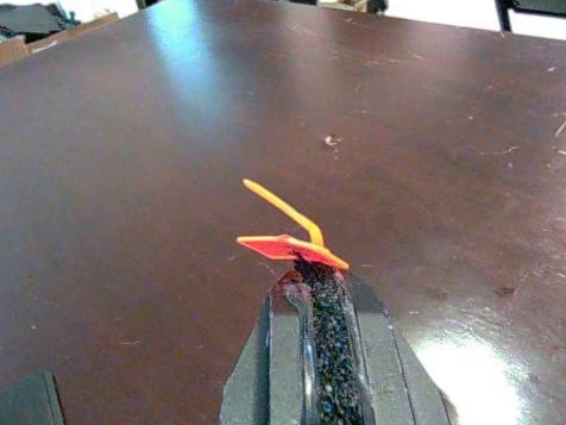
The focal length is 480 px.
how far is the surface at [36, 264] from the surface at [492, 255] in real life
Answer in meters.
Somewhere around 0.291 m.

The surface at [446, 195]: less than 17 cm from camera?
no

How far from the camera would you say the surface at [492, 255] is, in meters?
The surface at [492, 255] sits about 0.264 m away.

